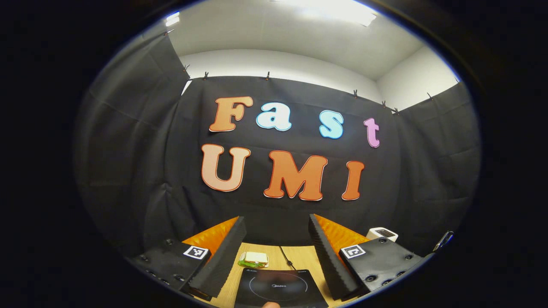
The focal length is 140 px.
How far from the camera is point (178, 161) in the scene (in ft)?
2.35

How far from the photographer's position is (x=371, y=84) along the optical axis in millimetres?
2167

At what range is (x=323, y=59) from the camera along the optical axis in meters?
2.19

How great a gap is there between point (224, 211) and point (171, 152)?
0.54m

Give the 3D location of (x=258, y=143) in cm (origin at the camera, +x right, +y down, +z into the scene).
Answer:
(-8.8, -7.3, 79.8)

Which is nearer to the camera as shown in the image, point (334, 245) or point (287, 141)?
point (334, 245)

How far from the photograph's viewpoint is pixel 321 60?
221.6 centimetres

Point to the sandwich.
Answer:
[254, 258]

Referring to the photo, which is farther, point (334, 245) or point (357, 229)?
point (357, 229)

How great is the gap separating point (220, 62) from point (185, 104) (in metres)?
2.13

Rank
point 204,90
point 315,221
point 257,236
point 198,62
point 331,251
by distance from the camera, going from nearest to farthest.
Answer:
point 331,251 < point 315,221 < point 257,236 < point 204,90 < point 198,62

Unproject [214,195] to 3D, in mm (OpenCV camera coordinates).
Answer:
(-354, 276, 727)

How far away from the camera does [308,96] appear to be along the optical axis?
922mm

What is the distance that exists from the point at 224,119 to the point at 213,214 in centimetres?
69.7

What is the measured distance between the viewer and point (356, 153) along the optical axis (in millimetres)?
815

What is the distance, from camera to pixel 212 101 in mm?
879

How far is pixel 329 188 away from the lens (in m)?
0.76

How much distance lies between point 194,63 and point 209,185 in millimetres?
3164
